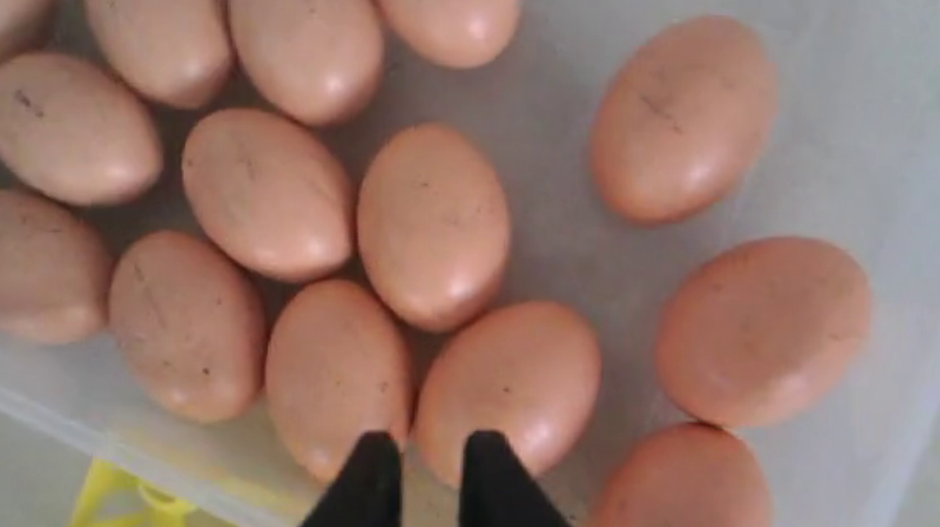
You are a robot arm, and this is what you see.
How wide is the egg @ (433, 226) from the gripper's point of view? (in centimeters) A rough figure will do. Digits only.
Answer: 4
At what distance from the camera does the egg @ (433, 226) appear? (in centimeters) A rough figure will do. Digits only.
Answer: 21
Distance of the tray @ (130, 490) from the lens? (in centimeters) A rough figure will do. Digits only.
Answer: 24
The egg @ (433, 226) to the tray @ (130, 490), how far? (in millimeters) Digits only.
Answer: 119
